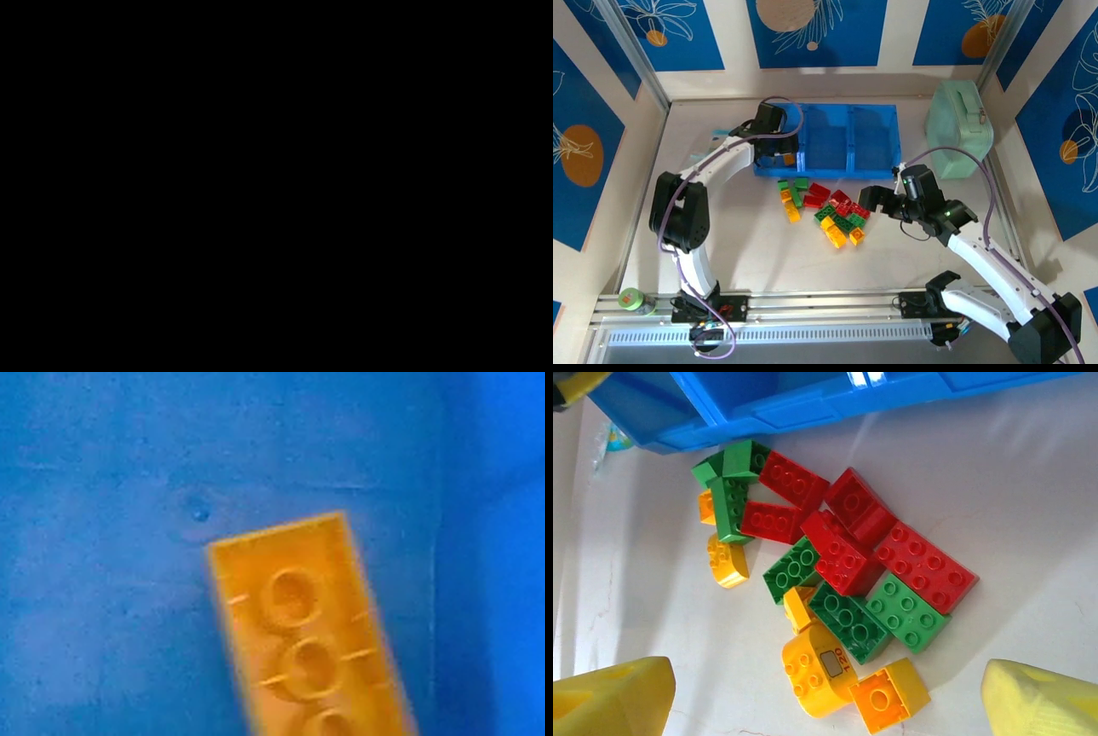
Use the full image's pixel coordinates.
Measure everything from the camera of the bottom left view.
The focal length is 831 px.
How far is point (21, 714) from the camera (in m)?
0.195
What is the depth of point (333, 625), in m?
0.190
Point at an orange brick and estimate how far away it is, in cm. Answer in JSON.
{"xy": [314, 667], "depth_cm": 18.8}
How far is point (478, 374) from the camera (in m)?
0.197
